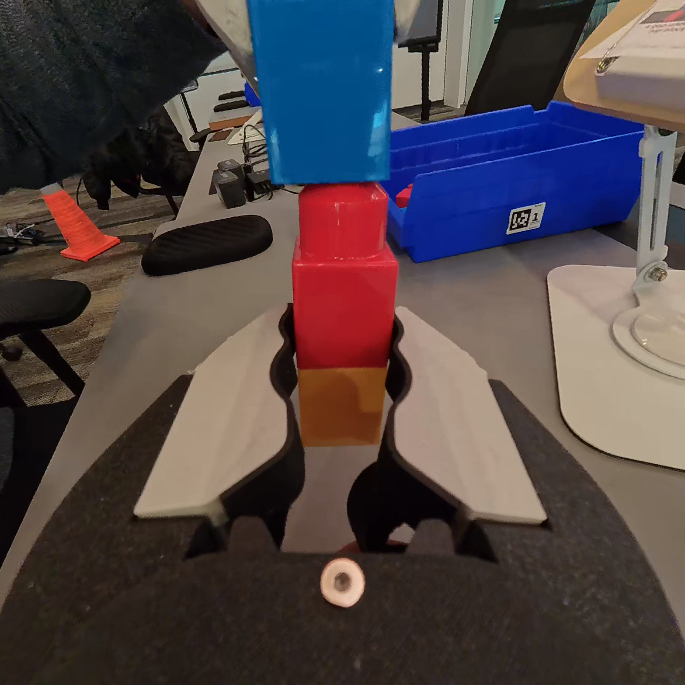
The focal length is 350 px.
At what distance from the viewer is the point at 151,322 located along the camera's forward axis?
39.4 centimetres

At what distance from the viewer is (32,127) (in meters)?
0.244

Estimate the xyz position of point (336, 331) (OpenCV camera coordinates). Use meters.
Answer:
(-0.002, -0.004, 0.111)

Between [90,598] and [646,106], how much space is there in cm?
32.9

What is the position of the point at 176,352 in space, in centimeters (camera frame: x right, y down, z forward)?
(-16.5, 0.9, 34.8)

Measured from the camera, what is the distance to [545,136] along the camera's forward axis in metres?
0.530

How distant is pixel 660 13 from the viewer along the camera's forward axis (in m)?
0.224

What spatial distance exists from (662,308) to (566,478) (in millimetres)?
323

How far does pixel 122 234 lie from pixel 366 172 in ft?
10.707

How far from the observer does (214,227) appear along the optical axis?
1.749 ft

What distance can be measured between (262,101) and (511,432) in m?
0.095

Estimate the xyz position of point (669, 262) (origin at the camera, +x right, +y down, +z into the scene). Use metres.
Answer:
(0.327, -0.081, 0.356)

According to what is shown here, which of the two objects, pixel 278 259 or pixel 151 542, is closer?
pixel 151 542

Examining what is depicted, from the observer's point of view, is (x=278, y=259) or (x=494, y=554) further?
(x=278, y=259)

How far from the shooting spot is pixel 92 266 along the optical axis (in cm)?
232.7

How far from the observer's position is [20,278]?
231.9 cm

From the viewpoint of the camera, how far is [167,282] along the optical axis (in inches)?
18.25

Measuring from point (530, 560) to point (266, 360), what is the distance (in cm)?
7.1

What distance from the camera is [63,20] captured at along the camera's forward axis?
0.203 metres

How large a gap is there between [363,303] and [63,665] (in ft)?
0.299

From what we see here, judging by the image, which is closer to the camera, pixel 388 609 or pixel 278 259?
pixel 388 609
